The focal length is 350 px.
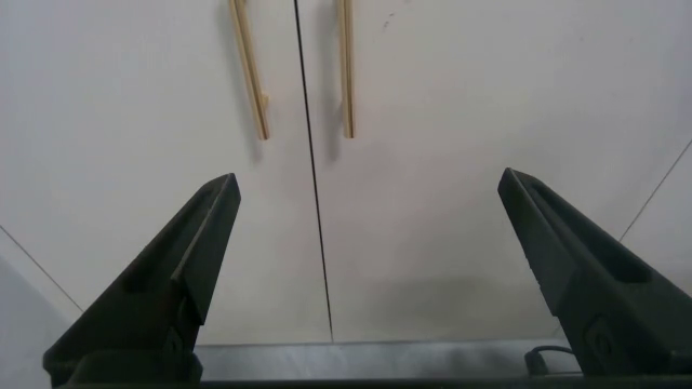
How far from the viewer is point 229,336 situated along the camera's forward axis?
0.624 m

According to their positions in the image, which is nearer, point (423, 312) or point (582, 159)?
point (582, 159)

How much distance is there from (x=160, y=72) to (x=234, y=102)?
2.47 inches

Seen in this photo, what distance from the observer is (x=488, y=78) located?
310 mm

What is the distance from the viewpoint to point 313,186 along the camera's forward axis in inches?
15.34

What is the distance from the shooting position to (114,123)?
32.6cm

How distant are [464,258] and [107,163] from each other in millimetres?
449

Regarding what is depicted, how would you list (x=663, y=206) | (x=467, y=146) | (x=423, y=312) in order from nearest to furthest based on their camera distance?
(x=467, y=146) < (x=663, y=206) < (x=423, y=312)

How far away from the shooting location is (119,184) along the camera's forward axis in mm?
375

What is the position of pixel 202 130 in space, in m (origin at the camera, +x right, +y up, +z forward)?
(-0.135, 0.065, 0.335)

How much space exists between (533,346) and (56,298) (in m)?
0.896

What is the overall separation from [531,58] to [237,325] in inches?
22.35

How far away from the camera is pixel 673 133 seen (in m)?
0.361

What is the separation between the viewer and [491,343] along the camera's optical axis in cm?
77.1

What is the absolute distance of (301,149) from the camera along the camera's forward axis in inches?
14.02

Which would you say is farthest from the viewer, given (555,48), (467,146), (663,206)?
(663,206)

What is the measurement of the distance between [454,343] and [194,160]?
68.1 centimetres

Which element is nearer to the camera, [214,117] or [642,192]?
[214,117]

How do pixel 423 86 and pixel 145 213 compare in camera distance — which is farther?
pixel 145 213

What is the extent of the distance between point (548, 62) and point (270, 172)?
28.1cm

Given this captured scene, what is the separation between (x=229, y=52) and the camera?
0.287 meters

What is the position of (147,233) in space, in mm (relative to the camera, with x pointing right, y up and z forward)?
(-241, -44, 431)

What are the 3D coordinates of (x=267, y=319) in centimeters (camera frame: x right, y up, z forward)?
(-12.7, -20.3, 58.7)
